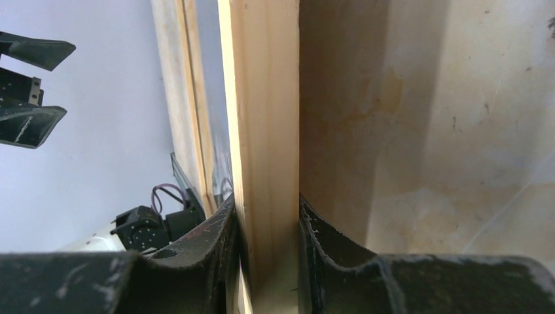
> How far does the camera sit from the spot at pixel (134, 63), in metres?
Depth: 0.697 metres.
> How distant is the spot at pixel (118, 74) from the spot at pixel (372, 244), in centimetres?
I'd say 74.0 centimetres.
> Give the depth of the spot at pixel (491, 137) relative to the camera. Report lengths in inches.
Roughly 3.6 inches from the viewpoint.
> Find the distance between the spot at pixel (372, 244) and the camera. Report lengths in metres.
Looks like 0.153 metres.
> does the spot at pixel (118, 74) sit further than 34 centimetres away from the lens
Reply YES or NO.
YES
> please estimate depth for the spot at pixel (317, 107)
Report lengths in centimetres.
17.2 centimetres.
